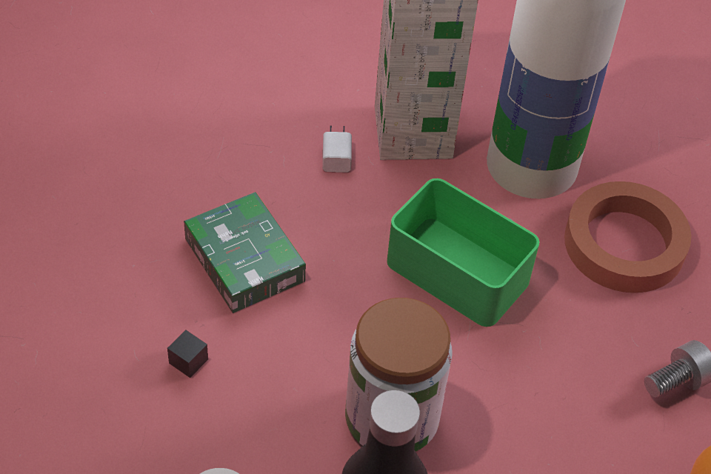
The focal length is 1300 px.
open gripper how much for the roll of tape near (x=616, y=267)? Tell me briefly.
The physical width of the roll of tape near (x=616, y=267) comes out to 0.11 m.

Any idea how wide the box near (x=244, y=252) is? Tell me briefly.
Width-wise, the box near (x=244, y=252) comes in at 0.08 m.

